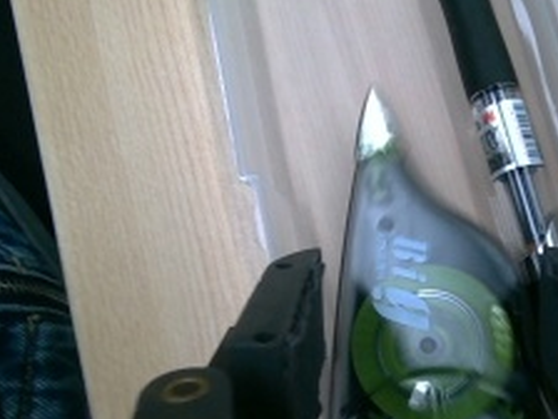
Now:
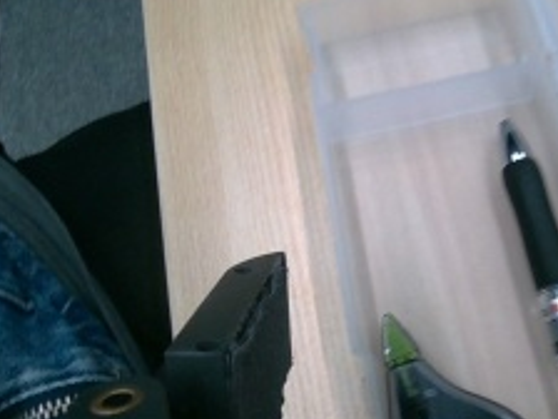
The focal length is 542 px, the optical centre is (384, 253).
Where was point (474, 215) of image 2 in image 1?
[395, 26]
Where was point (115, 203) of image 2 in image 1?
[11, 81]
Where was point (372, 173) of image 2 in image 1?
out of view
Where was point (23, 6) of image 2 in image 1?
out of view
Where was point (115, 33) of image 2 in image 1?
out of view
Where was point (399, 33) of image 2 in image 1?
out of view
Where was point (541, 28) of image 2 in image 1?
out of view
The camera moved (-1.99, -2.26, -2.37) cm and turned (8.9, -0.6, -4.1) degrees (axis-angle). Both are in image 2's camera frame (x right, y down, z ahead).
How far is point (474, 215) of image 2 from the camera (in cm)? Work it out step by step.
Match in image 1: (395, 26)
Lens distortion: small
Corrected for the turn = (395, 26) rotated by (-8.9, 0.6, 4.1) degrees = (412, 121)
Parallax in y = 121 - 215 = -94 px
Pixels from centre = 121 - 253 = -132 px
Depth = (focal length · move down - pixels from centre · move ahead) / parallax = (542 · (-2.26) - (-132) · (-2.37)) / (-94) = (-1224.92 - 312.84) / (-94) = -1537.76 / (-94) = 16.4 cm
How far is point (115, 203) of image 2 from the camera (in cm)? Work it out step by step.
Match in image 1: (11, 81)
Lens distortion: small
Corrected for the turn = (11, 81) rotated by (-8.9, 0.6, 4.1) degrees = (43, 146)
Parallax in x = 43 - 115 = -72 px
Pixels from centre = 43 - 384 = -341 px
Depth = (focal length · move right - pixels from centre · move ahead) / parallax = (542 · (-1.99) - (-341) · (-2.37)) / (-72) = (-1078.58 - 808.17) / (-72) = -1886.75 / (-72) = 26.2 cm
